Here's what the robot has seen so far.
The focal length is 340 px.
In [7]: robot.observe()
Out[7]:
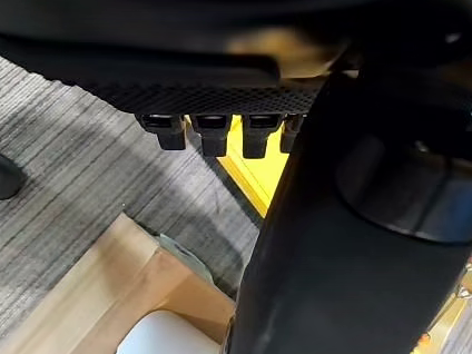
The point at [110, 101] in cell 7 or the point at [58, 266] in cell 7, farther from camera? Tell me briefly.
The point at [58, 266] in cell 7.
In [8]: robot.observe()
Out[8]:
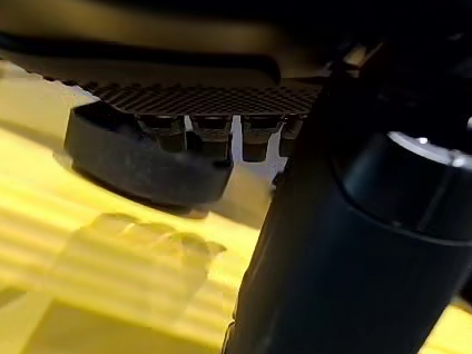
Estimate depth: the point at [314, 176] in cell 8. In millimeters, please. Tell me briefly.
That's 66 millimeters.
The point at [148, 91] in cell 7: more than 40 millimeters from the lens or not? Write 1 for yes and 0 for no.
1
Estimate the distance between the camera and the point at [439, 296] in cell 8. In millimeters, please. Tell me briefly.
Looks like 64 millimeters.
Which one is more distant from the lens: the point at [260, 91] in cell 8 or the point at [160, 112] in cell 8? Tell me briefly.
The point at [160, 112] in cell 8 is more distant.
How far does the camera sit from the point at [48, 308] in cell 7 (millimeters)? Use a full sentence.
The camera is 510 millimeters from the point at [48, 308] in cell 7.
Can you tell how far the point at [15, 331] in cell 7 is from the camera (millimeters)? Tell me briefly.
Its depth is about 523 millimeters.
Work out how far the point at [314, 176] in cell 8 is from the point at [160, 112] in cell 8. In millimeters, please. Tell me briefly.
I get 53 millimeters.
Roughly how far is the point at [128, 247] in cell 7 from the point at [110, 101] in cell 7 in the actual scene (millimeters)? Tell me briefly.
Best guess: 432 millimeters.
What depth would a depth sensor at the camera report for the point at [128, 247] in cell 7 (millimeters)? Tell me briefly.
I'd say 486 millimeters.
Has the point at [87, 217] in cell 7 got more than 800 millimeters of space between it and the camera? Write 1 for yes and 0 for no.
0
